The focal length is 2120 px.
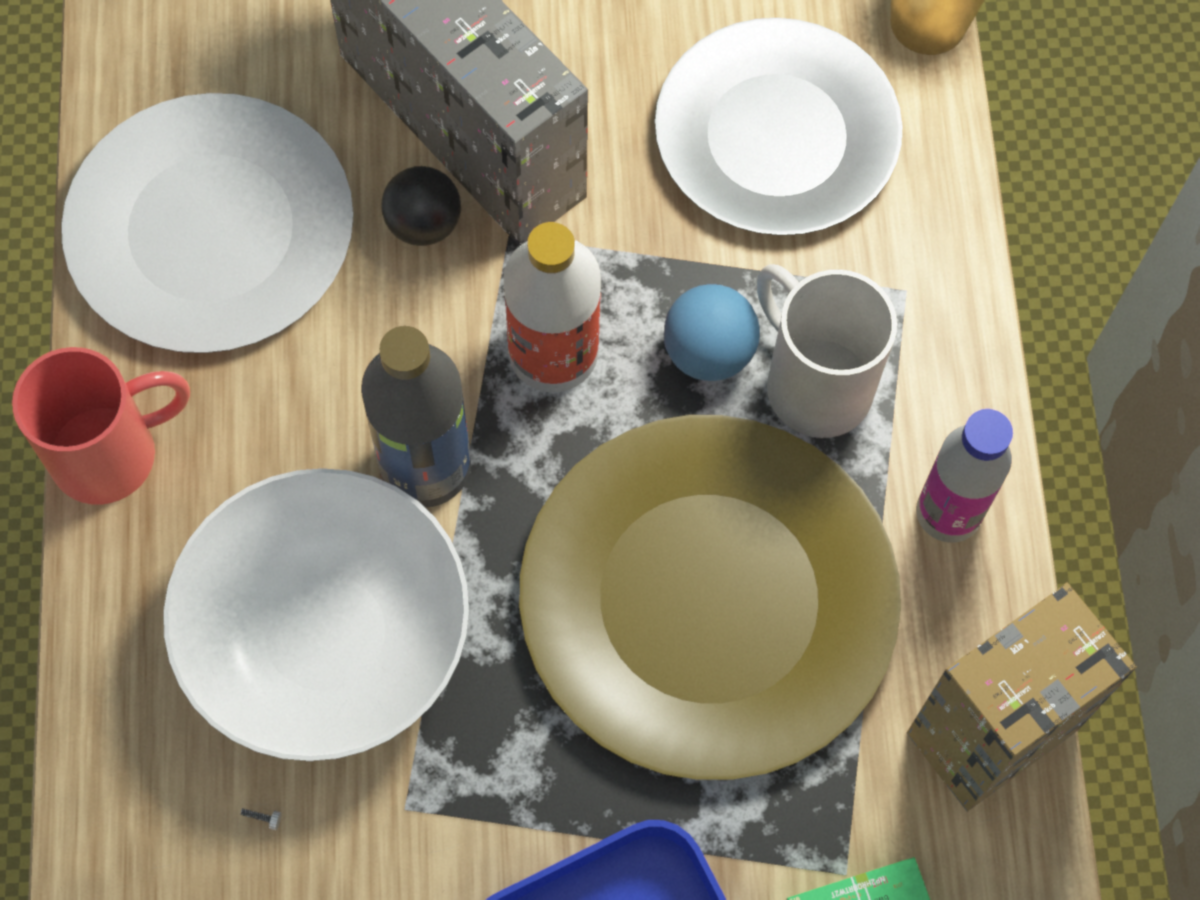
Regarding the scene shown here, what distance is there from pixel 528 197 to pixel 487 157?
0.041 meters

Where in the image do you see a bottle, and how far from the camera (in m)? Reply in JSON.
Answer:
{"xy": [417, 417], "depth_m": 1.315}

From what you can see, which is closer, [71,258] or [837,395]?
[837,395]

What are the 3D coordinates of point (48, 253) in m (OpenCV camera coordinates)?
(-0.632, -0.225, 2.430)

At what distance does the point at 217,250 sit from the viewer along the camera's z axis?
4.975ft

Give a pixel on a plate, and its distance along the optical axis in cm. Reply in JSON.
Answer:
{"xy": [778, 125], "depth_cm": 155.9}

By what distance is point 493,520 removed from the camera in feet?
4.753

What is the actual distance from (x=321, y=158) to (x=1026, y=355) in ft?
3.634

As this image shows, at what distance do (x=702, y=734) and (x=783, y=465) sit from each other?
196 mm

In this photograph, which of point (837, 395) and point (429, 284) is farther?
point (429, 284)

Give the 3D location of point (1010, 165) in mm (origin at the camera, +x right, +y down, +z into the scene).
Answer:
(481, -333, 2486)

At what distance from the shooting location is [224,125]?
1.545m

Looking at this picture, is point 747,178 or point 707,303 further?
point 747,178

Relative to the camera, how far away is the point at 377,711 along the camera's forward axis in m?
1.385

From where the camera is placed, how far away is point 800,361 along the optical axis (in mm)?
1376

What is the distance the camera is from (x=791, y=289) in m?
1.409

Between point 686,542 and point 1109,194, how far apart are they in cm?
121.9

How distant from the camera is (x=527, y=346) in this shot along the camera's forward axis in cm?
142.2

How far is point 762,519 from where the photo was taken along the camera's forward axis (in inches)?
56.97
